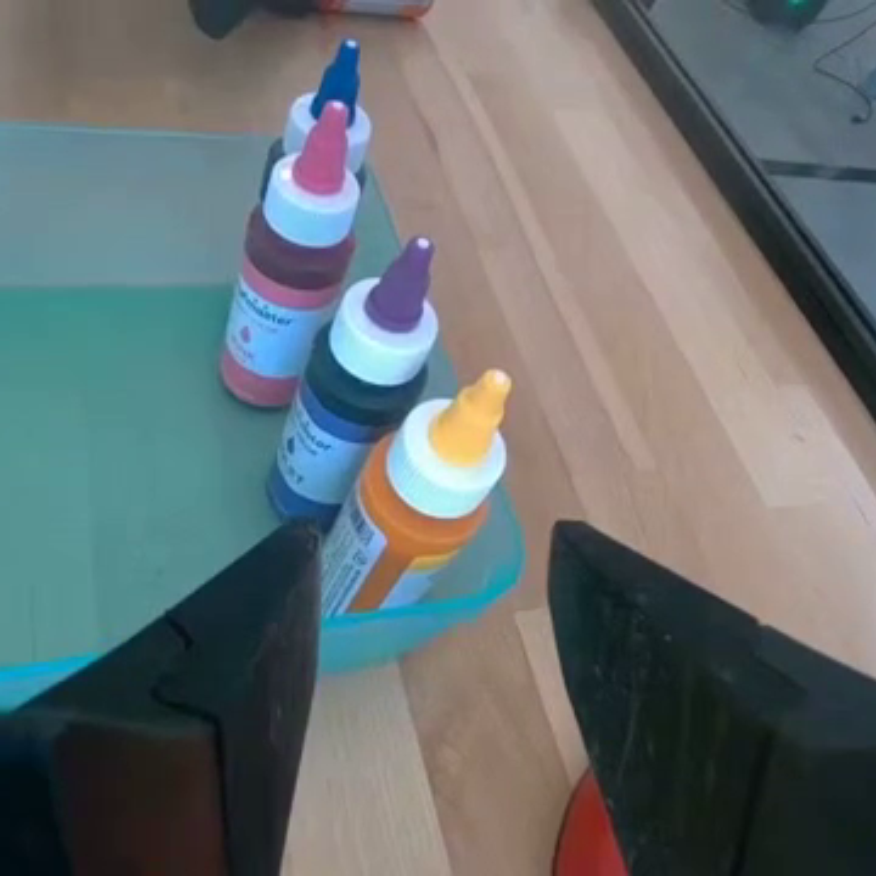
Horizontal side of the pink bottle located at (302, 217) where the fingertips appear: right
camera-frame move from the yellow-orange bottle located at (417, 507) to the pink bottle located at (302, 217): 3.1 cm left, 8.2 cm up and 3.6 cm forward
